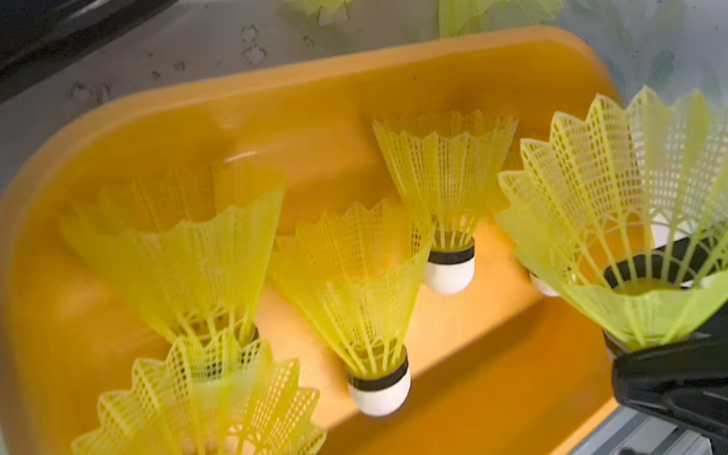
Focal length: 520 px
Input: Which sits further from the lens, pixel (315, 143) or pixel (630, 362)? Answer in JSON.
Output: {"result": "pixel (315, 143)"}
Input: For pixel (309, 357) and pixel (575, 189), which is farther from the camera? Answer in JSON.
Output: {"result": "pixel (309, 357)"}
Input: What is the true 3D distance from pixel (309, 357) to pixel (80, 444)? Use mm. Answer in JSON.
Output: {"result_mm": 94}
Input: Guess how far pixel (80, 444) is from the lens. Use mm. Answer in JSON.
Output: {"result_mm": 156}
